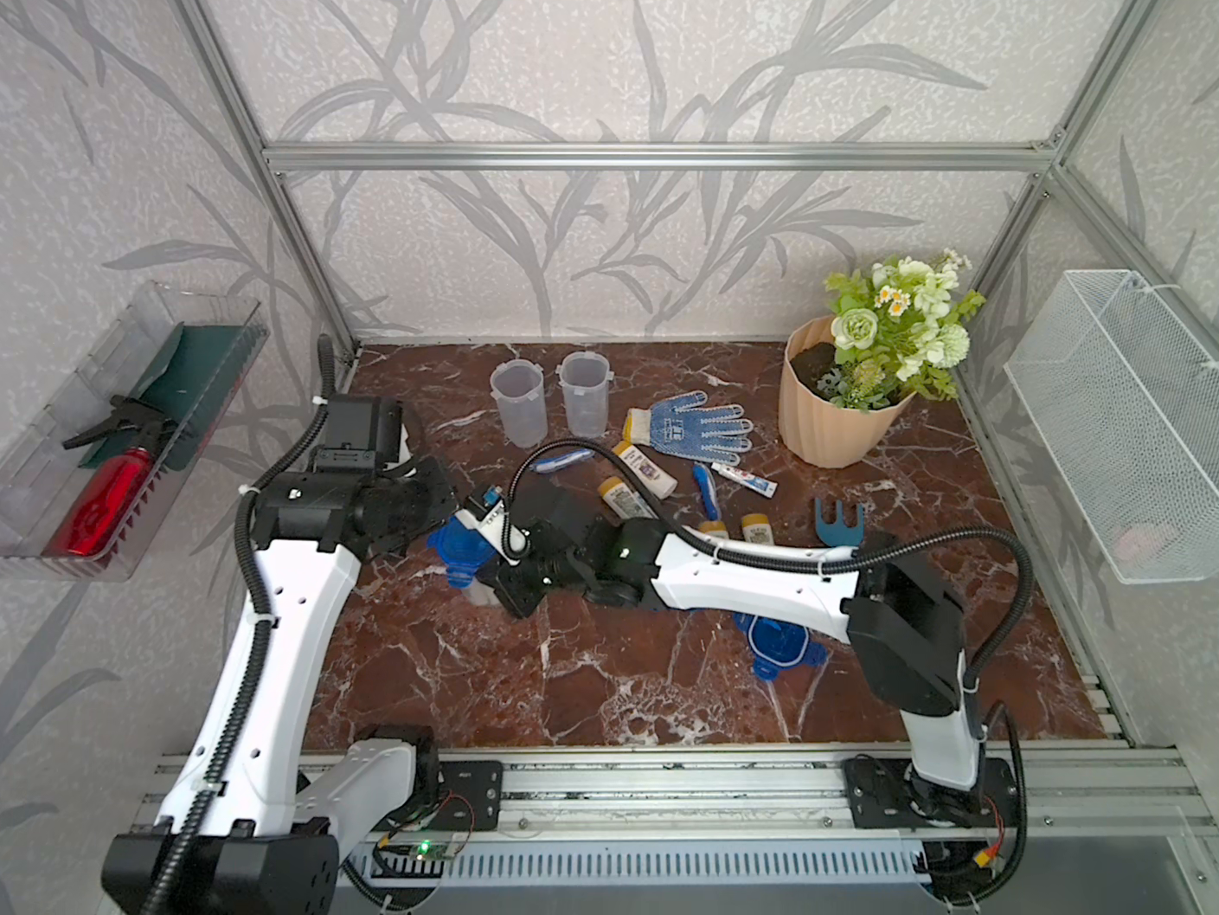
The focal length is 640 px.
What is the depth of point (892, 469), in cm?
105.1
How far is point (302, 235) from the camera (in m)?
1.052
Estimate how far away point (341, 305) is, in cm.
119.0
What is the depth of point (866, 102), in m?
0.925
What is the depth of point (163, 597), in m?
0.788
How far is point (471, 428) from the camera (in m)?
1.099
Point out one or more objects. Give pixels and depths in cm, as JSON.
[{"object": "small white toothpaste tube", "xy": [768, 489], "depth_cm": 101.6}, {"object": "aluminium base rail", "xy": [593, 808], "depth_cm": 74.9}, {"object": "blue dotted work glove", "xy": [716, 433], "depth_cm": 108.9}, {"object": "green white artificial flowers", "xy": [902, 318], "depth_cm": 85.6}, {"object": "beige ribbed flower pot", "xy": [824, 433], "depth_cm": 95.2}, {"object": "green mat in tray", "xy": [183, 395], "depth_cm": 72.2}]
